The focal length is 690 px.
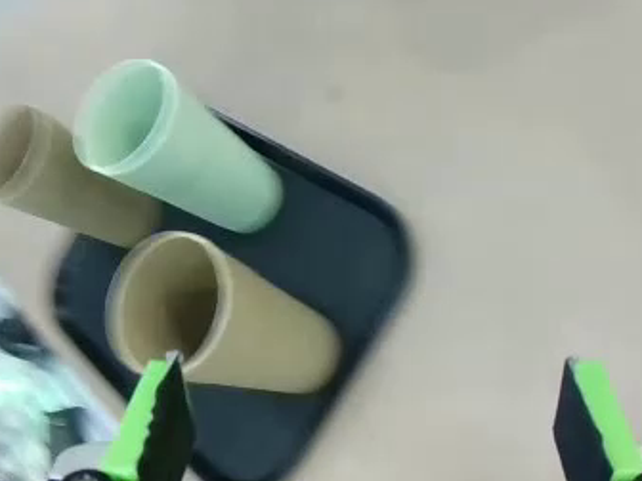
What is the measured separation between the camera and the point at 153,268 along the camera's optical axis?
1.387 ft

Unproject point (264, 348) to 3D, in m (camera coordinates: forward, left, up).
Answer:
(0.413, 0.034, -0.066)

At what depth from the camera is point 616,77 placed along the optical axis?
0.475 meters

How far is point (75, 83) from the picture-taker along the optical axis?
77.5 cm

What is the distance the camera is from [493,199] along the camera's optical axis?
0.493 metres

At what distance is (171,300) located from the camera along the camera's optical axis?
44.4 centimetres

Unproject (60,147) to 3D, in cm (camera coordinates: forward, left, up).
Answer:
(51.6, 20.8, 7.1)

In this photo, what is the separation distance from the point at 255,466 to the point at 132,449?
42.8 cm

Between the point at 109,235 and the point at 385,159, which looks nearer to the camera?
the point at 385,159

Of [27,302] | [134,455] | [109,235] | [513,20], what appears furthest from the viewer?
[27,302]

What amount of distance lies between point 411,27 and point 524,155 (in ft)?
0.541

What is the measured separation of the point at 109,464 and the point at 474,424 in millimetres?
382

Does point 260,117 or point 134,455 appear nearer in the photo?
point 134,455

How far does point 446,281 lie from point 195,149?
202mm

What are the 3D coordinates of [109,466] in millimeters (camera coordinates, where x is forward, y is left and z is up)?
(104, 34, -37)

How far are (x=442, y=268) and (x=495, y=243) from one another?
1.70 inches

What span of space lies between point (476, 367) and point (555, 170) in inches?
6.02

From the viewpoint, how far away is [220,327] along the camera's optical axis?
0.369 meters

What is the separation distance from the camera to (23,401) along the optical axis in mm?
850

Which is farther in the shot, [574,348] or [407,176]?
[407,176]

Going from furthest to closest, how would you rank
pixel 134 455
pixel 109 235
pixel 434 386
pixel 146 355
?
1. pixel 109 235
2. pixel 434 386
3. pixel 146 355
4. pixel 134 455

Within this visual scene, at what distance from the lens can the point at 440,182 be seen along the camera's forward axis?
51.8 cm

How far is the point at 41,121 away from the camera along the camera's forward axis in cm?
51.4
